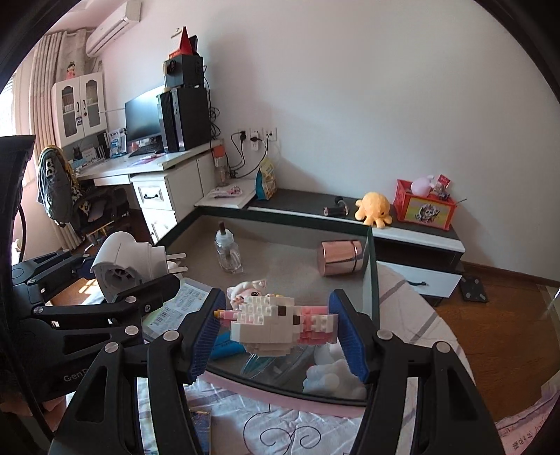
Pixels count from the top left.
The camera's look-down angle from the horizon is 33 deg.
